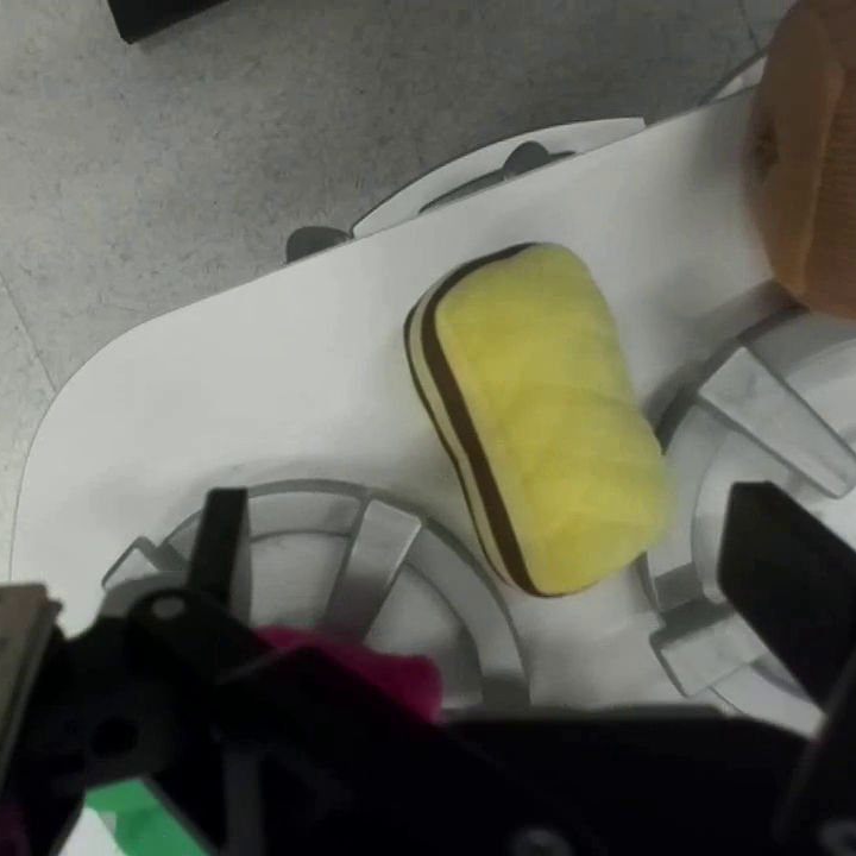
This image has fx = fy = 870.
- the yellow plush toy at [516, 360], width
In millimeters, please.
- 48 mm.
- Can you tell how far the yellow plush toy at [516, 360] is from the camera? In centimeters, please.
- 21.2 cm.
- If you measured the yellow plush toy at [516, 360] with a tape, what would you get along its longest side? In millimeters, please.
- 84 mm.
